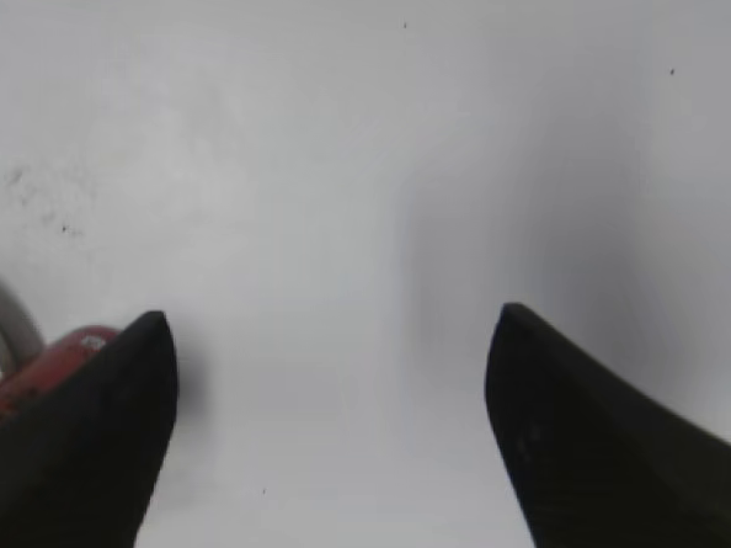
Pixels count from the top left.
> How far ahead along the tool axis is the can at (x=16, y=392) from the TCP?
109 mm.
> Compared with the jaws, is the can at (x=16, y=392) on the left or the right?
Left.
